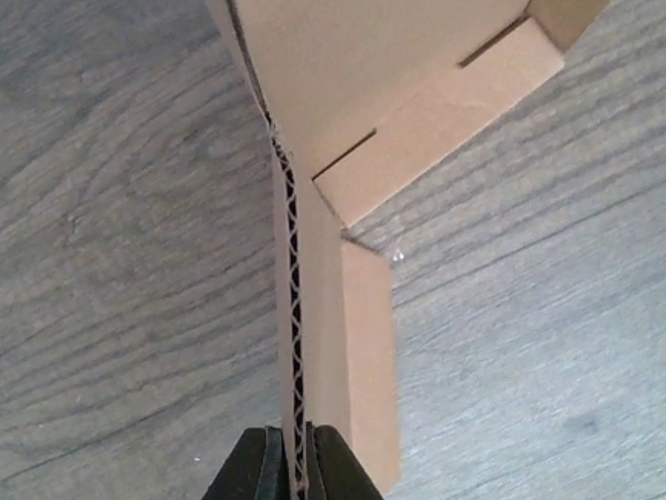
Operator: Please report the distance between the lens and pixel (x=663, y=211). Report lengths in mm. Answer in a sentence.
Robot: From the lens, pixel (x=663, y=211) is about 296 mm away.
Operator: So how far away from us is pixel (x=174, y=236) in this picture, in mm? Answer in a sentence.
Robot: In this image, the depth of pixel (x=174, y=236) is roughly 297 mm.
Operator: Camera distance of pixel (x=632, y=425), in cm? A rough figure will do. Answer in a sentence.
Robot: Seen from the camera, pixel (x=632, y=425) lies at a depth of 30 cm.
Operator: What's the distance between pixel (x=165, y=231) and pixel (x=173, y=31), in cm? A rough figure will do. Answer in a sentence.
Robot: Going straight from pixel (x=165, y=231) to pixel (x=173, y=31) covers 10 cm.
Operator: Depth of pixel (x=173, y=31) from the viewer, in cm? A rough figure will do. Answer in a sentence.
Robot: Looking through the camera, pixel (x=173, y=31) is about 29 cm away.
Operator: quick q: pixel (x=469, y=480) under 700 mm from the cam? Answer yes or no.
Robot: Yes
